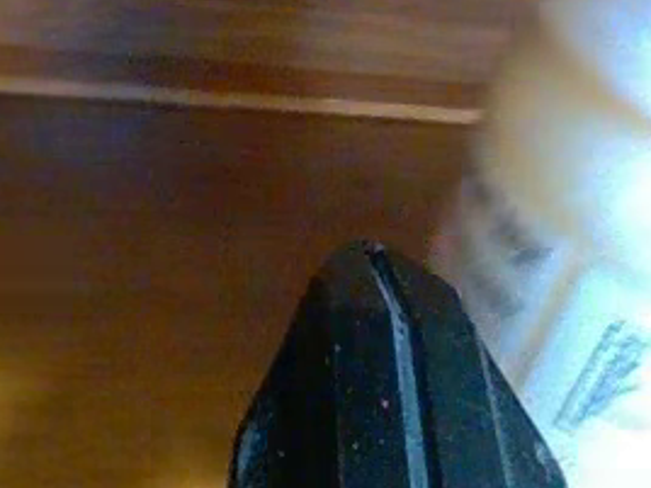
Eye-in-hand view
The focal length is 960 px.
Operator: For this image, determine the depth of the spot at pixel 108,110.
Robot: Approximately 20.9 cm
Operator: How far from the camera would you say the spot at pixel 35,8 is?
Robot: Approximately 20.7 cm
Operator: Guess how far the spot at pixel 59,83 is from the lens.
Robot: Approximately 21.0 cm
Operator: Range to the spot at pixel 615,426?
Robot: Approximately 11.0 cm
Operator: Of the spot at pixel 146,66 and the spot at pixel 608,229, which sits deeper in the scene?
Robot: The spot at pixel 146,66
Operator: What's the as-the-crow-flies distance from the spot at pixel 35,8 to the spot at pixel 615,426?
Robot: Approximately 15.5 cm
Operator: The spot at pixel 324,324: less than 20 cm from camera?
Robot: Yes
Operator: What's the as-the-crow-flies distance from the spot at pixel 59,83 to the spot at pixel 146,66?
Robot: Approximately 2.1 cm
